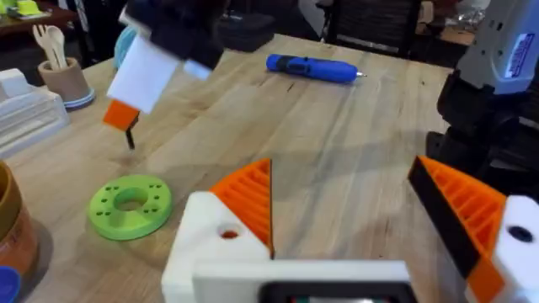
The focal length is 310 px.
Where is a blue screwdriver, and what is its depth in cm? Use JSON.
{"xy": [339, 71], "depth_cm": 66.9}
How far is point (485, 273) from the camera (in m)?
0.10
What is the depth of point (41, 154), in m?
0.43
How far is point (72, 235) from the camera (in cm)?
33.0
